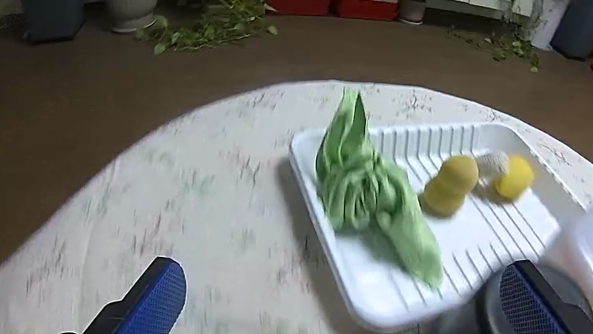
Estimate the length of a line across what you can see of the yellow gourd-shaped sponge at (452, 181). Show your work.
Real size: about 6.0 cm
Opposite edges: (431, 212), (470, 157)
Apparent size = sqrt((470 - 431)^2 + (212 - 157)^2) = 67 px
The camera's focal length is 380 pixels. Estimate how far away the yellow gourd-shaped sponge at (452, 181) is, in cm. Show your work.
Distance = focal length * real size / apparent size = 380 * 6.0 / 67 = 34.0 cm
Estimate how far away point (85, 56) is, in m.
1.322
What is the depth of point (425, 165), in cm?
39.3
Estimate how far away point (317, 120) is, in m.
0.422
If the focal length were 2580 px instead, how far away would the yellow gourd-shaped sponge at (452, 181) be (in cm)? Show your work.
Distance = focal length * real size / apparent size = 2580 * 6.0 / 67 = 231.0 cm
